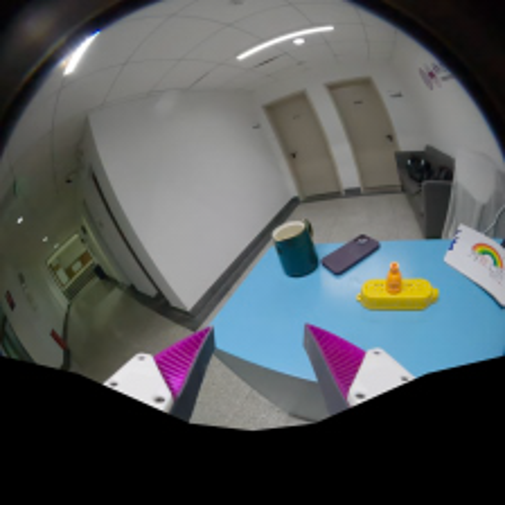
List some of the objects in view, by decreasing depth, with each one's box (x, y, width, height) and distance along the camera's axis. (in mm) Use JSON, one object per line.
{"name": "beige door", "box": [266, 95, 74, 103], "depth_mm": 3006}
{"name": "beige door", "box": [329, 81, 72, 108], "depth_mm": 2438}
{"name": "purple smartphone", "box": [322, 234, 57, 41], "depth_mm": 466}
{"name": "dark green mug", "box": [273, 219, 45, 58], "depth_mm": 451}
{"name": "yellow plastic toy", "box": [356, 262, 84, 49], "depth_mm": 277}
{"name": "small orange bottle", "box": [386, 262, 15, 33], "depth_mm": 275}

